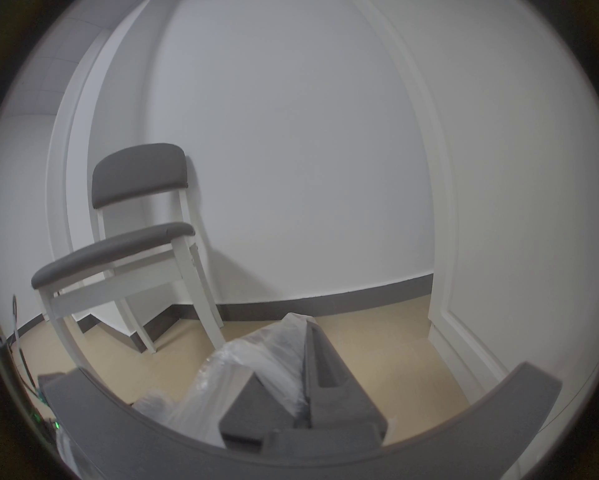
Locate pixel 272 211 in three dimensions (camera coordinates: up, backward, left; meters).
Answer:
(0.102, -0.534, 0.089)

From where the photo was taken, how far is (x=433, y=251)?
1.651 ft

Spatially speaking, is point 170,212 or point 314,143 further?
point 170,212

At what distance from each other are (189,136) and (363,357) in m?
0.983

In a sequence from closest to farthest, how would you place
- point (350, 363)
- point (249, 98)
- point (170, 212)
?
1. point (350, 363)
2. point (249, 98)
3. point (170, 212)

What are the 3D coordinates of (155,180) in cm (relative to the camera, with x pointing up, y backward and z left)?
(21.6, -42.6, 50.6)

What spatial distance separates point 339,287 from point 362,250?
0.156 meters

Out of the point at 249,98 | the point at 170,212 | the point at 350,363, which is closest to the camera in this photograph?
the point at 350,363

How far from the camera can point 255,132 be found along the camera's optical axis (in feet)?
1.574

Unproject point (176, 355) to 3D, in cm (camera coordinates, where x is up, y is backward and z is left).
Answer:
(-43.8, -44.0, 47.0)

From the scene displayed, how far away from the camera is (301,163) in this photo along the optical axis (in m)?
0.490

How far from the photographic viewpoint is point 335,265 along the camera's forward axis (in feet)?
1.810

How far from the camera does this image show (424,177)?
45.2 cm

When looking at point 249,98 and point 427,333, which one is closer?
point 427,333

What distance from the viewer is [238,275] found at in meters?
0.598

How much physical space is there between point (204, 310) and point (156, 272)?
109 millimetres

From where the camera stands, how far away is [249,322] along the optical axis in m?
0.632

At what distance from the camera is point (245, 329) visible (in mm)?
589

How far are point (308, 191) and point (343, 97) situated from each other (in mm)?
361

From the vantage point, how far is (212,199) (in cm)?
54.6

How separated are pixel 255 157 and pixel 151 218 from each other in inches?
23.01

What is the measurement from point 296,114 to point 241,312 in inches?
30.88

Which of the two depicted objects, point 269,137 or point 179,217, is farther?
point 179,217
